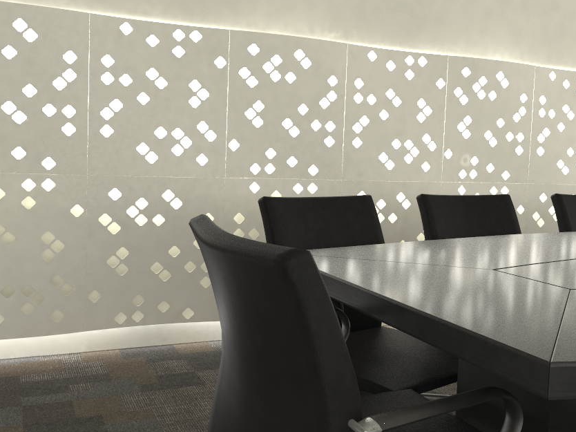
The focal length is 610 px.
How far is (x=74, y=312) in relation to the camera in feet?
8.22

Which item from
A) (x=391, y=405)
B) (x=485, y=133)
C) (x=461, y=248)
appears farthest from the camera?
(x=485, y=133)

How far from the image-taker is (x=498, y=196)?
7.21 feet

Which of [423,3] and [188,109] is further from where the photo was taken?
[423,3]

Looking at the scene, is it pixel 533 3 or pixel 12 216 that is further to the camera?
pixel 533 3

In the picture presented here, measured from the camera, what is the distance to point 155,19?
102 inches

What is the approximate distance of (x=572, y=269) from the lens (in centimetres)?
127

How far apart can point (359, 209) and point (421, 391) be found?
629 millimetres

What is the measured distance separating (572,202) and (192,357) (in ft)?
5.45

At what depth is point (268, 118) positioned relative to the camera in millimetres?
2783

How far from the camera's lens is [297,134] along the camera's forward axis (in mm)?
2861

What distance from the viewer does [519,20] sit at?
3410mm

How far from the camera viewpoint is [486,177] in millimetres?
3374

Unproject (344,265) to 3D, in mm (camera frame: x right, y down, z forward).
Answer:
(110, 95, 1201)

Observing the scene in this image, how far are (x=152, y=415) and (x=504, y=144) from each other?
7.77ft

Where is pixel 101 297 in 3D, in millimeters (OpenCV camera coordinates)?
(-784, 342, 2552)

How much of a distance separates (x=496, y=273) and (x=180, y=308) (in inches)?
70.5

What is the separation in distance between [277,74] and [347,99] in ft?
1.19

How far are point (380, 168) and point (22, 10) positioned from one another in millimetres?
1747

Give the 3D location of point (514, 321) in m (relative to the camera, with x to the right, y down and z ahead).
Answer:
(0.30, 0.14, 0.83)

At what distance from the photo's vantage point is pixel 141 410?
80.8 inches

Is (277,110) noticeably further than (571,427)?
Yes

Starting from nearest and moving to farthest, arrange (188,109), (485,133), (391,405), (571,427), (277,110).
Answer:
1. (571,427)
2. (391,405)
3. (188,109)
4. (277,110)
5. (485,133)
